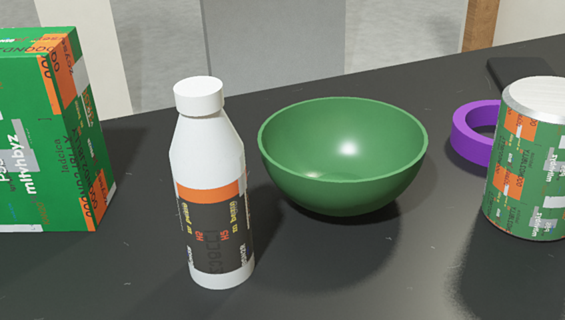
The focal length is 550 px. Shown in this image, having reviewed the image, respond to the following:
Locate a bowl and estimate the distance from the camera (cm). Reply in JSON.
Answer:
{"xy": [342, 153], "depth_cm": 52.6}

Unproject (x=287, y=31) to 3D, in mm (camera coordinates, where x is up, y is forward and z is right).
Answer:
(501, 2141, 19)

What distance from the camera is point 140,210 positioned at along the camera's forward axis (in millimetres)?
485

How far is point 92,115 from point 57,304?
6.12 inches

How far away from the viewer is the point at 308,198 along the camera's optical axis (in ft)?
1.393

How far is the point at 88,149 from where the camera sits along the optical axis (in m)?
0.451

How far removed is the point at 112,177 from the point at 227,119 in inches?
7.78

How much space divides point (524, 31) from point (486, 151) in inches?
71.57

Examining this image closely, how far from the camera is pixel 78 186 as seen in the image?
43.8cm

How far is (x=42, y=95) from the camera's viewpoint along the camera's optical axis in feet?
1.297

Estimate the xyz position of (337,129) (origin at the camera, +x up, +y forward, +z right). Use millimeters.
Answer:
(29, 528, 53)

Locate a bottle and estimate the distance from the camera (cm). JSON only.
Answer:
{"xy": [211, 186], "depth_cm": 35.2}

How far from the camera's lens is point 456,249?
0.426 meters

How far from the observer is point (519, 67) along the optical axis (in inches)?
27.03

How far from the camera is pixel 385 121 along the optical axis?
50.9 centimetres

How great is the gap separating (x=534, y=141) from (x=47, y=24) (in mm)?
1775

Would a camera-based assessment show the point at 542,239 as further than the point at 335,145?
No

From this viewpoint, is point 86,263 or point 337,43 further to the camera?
point 337,43

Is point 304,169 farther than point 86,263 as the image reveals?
Yes
